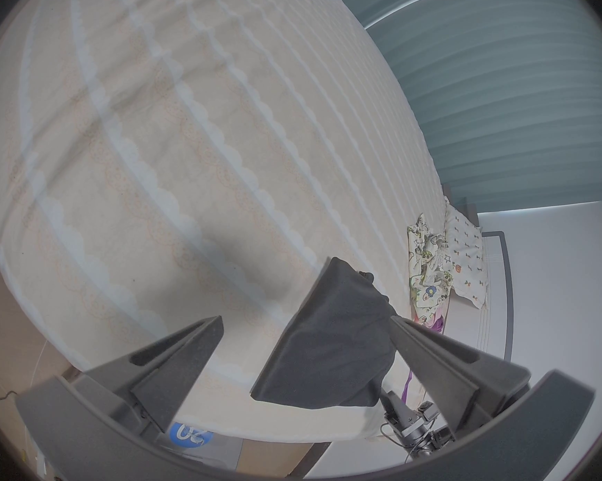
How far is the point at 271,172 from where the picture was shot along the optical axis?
0.191 metres

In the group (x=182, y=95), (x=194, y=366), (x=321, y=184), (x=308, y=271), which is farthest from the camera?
(x=321, y=184)

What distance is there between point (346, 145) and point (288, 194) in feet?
0.562

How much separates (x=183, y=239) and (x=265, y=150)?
0.422ft

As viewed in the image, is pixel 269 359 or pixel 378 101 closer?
pixel 269 359

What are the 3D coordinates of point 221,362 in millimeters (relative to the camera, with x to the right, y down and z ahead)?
(-75, 115, 143)

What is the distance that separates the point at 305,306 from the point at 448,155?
66.22 inches

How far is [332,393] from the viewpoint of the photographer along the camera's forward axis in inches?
8.74

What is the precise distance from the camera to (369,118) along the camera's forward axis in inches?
14.46

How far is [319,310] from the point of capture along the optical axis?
0.206m

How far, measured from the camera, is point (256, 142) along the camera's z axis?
17.9 cm

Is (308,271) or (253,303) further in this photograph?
(308,271)

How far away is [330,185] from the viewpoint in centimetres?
25.4

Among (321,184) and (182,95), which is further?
(321,184)

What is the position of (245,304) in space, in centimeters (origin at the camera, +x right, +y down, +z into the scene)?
(-5.3, 6.2, 16.5)

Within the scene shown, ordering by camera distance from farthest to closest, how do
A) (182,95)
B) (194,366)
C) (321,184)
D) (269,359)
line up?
(321,184), (269,359), (182,95), (194,366)

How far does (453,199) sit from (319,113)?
1832 millimetres

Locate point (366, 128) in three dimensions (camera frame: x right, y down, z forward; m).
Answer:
(0.146, -0.251, 0.348)

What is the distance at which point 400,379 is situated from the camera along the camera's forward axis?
450 millimetres

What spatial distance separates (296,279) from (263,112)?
20.4 centimetres

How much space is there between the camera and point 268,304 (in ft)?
0.594

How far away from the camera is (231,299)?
6.16 inches

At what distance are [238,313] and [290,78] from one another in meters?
0.321
